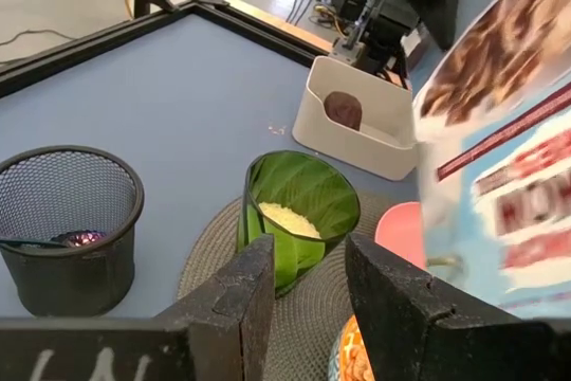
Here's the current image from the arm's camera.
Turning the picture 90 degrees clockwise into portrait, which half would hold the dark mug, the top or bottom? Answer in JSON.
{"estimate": "top"}
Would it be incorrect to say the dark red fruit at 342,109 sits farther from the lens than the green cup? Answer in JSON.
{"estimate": "no"}
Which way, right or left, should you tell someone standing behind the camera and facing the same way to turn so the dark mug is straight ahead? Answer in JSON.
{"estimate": "left"}
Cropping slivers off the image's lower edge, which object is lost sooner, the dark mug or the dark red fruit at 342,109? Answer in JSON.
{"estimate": "the dark mug"}
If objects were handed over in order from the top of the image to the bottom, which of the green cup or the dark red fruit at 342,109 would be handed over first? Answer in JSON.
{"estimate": "the dark red fruit"}
